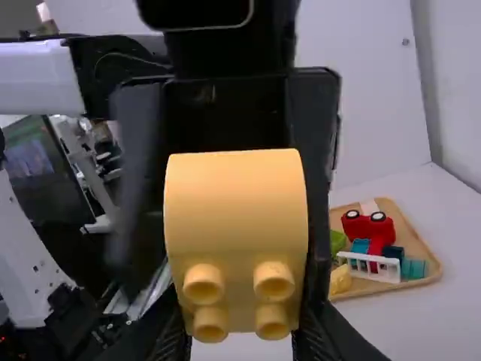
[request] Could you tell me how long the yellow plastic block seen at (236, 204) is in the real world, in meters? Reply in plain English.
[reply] Along its longest axis, the yellow plastic block seen at (236, 204) measures 0.047 m.
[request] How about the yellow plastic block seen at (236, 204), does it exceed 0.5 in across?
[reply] Yep
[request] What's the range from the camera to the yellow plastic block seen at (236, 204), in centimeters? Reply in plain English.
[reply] Measured from the camera, the yellow plastic block seen at (236, 204) is 6.4 cm away.
